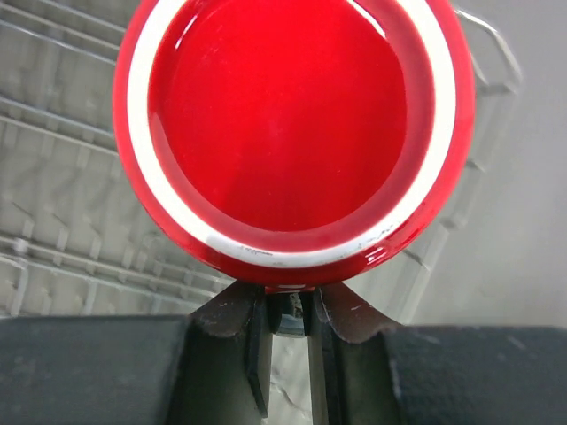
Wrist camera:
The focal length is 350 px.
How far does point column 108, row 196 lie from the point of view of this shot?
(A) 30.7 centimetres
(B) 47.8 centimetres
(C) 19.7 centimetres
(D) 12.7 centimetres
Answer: (A) 30.7 centimetres
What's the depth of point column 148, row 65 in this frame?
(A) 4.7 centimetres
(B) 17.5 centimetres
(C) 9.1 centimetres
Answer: (C) 9.1 centimetres
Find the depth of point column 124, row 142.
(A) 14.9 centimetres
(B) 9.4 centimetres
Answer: (B) 9.4 centimetres
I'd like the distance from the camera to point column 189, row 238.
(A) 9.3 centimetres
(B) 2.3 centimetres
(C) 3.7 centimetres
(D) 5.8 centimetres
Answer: (A) 9.3 centimetres
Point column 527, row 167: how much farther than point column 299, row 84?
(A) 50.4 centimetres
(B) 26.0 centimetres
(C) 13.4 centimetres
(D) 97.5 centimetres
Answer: (B) 26.0 centimetres
